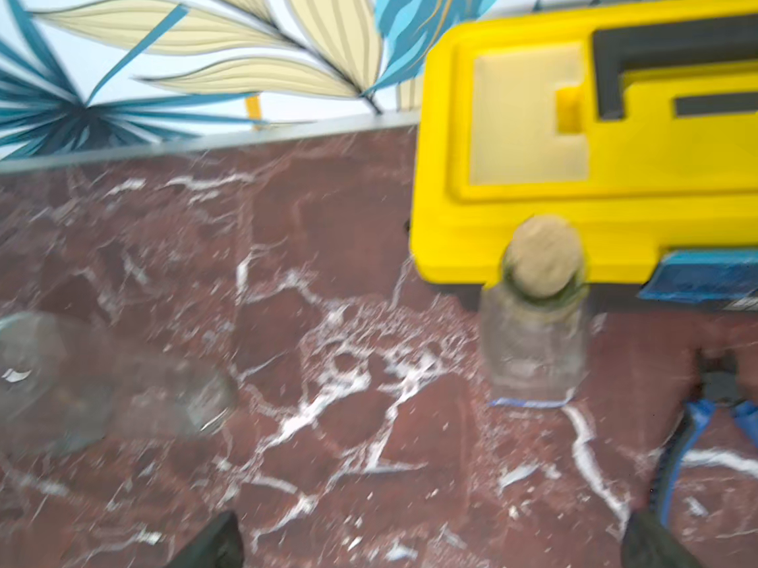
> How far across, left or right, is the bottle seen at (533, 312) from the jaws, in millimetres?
right by 35 millimetres
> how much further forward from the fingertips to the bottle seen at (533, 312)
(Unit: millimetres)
69 millimetres
